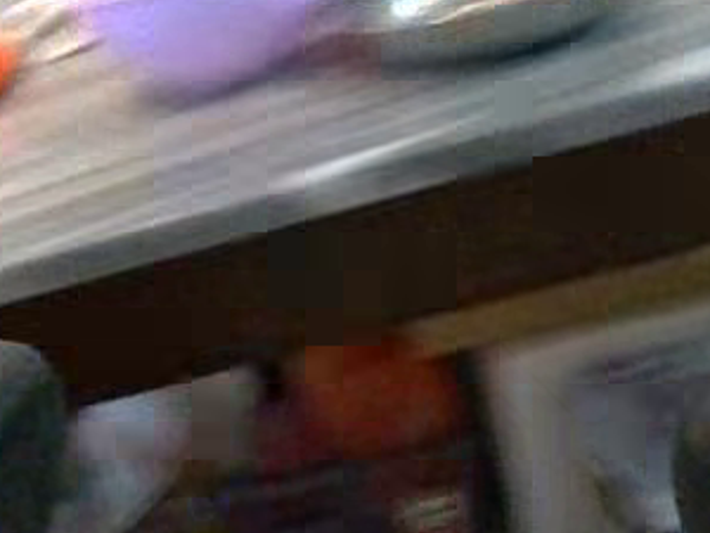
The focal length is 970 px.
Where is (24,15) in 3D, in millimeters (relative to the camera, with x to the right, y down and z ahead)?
(-226, -171, 666)

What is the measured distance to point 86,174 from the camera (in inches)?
16.40

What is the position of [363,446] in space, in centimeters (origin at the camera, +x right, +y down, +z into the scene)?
(0.8, 18.4, 97.9)

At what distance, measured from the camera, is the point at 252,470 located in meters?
0.96

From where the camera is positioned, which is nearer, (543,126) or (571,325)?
(543,126)

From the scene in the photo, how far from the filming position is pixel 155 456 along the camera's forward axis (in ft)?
3.10

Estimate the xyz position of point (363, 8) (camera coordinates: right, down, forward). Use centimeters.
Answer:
(0.3, -11.4, 44.0)

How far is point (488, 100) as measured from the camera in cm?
36.5

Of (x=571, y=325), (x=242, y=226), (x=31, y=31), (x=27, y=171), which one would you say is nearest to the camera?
(x=242, y=226)

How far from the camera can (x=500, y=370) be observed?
3.014 ft

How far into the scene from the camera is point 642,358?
901 mm

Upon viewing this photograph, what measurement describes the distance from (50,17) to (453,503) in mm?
627

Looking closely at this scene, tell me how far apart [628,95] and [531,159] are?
42 millimetres

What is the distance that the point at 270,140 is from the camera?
0.39m

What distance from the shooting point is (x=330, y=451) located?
38.27 inches

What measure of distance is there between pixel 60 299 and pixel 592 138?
0.19 meters

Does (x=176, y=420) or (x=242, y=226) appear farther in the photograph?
(x=176, y=420)

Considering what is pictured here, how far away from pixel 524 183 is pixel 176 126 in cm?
17.4

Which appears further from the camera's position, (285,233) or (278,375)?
(278,375)

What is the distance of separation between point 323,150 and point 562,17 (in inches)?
4.06

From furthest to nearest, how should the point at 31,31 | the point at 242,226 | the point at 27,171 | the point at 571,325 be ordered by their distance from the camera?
1. the point at 571,325
2. the point at 31,31
3. the point at 27,171
4. the point at 242,226

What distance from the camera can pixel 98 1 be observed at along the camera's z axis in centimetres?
43.5

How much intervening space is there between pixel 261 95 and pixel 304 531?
0.66 m
